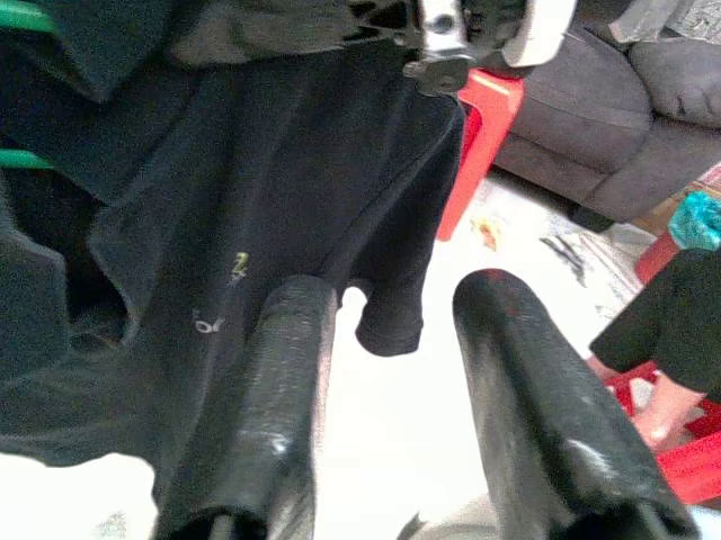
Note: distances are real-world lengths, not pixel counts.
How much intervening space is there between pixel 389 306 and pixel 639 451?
0.33 meters

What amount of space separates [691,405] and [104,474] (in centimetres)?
105.3

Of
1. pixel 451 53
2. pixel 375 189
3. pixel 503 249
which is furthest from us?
pixel 503 249

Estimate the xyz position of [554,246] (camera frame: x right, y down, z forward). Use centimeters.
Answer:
(57.1, -7.2, 137.9)

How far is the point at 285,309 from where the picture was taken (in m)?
0.08

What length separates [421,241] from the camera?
0.34 m

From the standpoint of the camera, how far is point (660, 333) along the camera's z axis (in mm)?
876

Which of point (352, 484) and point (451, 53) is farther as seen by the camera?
point (352, 484)

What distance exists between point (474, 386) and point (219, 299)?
0.21 meters

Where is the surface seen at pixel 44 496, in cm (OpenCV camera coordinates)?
(-47.6, 33.5, 67.9)

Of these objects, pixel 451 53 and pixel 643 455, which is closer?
pixel 643 455

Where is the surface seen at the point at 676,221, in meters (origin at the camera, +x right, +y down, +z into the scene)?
(0.878, -0.141, 1.288)

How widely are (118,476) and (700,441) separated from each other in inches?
40.53

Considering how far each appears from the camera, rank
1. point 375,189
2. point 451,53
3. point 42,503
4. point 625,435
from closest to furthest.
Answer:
1. point 625,435
2. point 451,53
3. point 375,189
4. point 42,503

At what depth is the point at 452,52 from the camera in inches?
5.93

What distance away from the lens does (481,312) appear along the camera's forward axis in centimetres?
8.8

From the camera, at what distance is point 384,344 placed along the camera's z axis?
1.375 ft

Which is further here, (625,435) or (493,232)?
(493,232)

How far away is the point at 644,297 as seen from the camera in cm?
90.1

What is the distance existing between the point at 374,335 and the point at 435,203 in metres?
0.15

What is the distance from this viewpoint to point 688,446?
87.0cm

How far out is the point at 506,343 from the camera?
0.07 m

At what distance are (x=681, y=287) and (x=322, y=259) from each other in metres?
0.83
